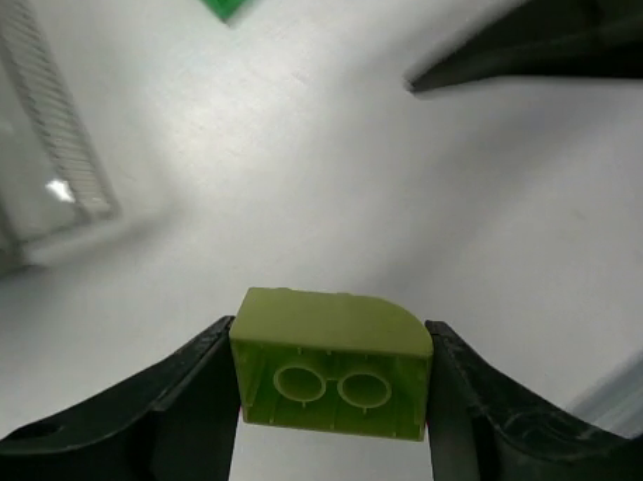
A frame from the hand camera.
Ranking the surface at [485, 124] and the yellow-green brick @ [332, 375] by depth, the farther comes out as the surface at [485, 124].
The surface at [430, 110] sits 34 cm from the camera.
The surface at [476, 154] is at a depth of 34 cm.
In camera coordinates, the surface at [520, 474] has a depth of 6 cm.
From where the picture was taken, the surface at [132, 132] is about 33 cm away.
The distance of the surface at [476, 154] from the surface at [489, 307] is about 10 cm.
